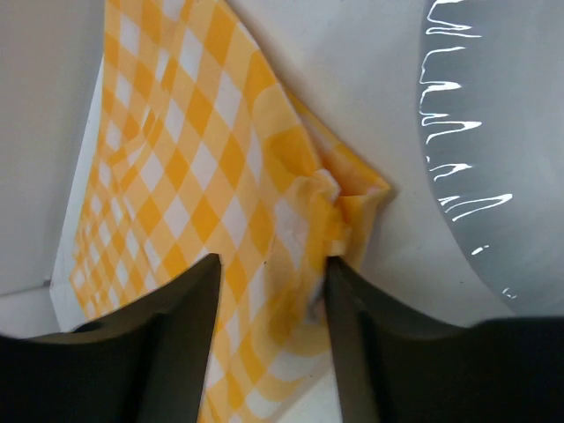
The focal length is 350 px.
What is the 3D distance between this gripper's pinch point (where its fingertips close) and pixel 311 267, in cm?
1.8

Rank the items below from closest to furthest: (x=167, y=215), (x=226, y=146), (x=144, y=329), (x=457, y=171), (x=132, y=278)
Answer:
(x=144, y=329) → (x=457, y=171) → (x=226, y=146) → (x=167, y=215) → (x=132, y=278)

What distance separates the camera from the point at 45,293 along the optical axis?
0.800m

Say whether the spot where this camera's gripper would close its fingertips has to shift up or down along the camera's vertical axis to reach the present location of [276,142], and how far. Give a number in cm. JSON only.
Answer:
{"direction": "up", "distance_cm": 5.5}

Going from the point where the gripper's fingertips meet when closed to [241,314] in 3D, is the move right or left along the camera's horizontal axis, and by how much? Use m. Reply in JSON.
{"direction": "left", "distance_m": 0.021}

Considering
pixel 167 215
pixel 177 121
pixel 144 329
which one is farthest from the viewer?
pixel 167 215

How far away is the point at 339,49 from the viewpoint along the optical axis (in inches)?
6.62

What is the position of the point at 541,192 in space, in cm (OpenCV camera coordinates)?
(9.0, -0.8, 12.1)

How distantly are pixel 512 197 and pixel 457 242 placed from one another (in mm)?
27

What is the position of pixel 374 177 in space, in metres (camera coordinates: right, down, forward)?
(0.042, -0.017, 0.161)

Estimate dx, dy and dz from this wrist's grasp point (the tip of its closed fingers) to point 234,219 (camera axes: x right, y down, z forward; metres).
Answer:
(-0.026, -0.016, 0.072)

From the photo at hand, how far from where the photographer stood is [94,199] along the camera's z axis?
407 mm

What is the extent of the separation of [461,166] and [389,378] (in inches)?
4.23

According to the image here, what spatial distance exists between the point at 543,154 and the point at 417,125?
47mm

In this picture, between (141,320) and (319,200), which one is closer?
(141,320)

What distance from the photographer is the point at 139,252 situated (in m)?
0.329

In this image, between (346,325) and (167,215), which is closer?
(346,325)

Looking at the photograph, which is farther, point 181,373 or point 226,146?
point 226,146

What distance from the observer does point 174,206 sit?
10.66 inches

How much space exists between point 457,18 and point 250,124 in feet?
0.358

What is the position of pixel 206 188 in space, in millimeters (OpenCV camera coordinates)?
(-53, -18, 239)

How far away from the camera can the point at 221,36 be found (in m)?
0.201

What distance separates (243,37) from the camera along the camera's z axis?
7.48 inches

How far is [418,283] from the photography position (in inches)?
6.18

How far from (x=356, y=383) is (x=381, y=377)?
2.3cm

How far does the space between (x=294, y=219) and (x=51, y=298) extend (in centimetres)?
79.4

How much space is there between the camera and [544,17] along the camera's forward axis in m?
0.114
